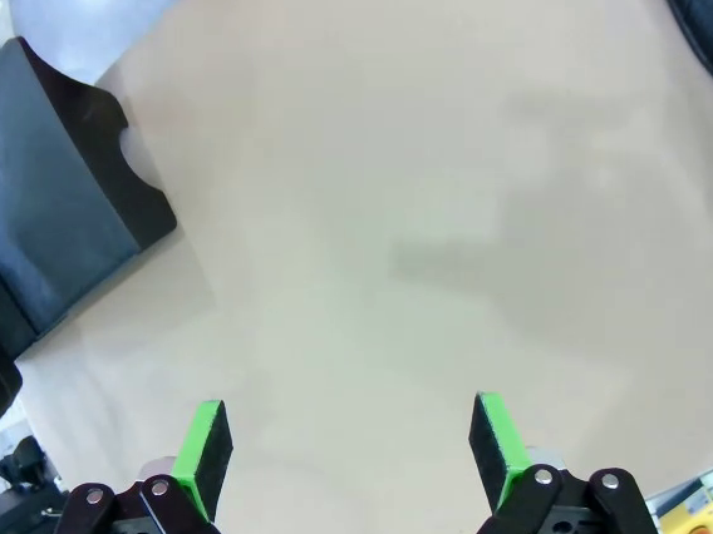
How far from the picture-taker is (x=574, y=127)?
283 mm

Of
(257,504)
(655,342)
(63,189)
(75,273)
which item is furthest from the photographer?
(257,504)

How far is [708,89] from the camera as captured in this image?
24.2 cm

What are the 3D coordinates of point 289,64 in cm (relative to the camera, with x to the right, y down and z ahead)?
(-5.3, -16.4, 34.0)

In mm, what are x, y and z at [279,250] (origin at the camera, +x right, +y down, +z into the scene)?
(-63, -14, 372)

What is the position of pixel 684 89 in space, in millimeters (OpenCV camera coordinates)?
(237, -129, 249)

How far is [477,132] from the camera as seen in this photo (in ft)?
1.00

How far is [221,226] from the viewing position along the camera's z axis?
386 millimetres

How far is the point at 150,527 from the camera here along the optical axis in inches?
3.33

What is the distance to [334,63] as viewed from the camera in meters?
0.33

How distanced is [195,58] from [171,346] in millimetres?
282

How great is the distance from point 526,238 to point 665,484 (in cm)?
25.5

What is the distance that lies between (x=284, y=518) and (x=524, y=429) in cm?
26.8

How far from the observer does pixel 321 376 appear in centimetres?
38.0

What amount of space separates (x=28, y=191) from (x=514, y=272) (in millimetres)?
431

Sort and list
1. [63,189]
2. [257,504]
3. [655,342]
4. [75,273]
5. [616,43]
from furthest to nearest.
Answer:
[257,504] > [75,273] > [63,189] > [655,342] > [616,43]

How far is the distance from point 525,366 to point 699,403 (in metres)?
0.16

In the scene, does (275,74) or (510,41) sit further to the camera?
(275,74)

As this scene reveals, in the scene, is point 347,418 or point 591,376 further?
point 347,418

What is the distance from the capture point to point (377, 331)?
1.171ft

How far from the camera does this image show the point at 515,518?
3.02 inches

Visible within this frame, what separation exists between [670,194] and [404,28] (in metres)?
0.23

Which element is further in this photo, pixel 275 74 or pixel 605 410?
pixel 275 74
